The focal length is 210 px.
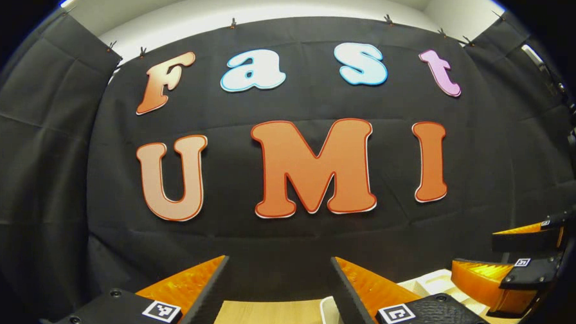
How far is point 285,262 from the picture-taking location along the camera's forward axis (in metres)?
0.619

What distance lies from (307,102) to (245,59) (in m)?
0.319

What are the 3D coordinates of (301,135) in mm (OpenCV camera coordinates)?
(44, -93, 641)

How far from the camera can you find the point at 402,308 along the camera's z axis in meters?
0.059

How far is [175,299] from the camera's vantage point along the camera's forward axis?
71 millimetres

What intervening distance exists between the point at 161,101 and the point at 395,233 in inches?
41.95

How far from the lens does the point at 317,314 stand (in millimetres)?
505

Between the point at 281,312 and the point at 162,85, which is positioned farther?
the point at 162,85

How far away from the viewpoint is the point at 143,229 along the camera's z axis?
2.045 ft

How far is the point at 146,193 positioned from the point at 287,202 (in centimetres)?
53.5

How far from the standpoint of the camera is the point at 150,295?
6.8 cm

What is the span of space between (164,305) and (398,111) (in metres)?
0.774

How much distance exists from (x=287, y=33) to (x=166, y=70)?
551 mm

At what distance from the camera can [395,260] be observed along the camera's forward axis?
0.619m

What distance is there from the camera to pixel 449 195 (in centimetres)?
59.2

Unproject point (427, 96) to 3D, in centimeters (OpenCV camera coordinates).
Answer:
(53.9, -29.8, 62.6)

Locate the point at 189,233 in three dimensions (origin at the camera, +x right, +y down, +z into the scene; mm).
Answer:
(-348, 282, 625)

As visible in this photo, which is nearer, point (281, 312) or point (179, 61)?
point (281, 312)

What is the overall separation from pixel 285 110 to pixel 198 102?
1.057ft

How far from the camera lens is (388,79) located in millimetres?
640
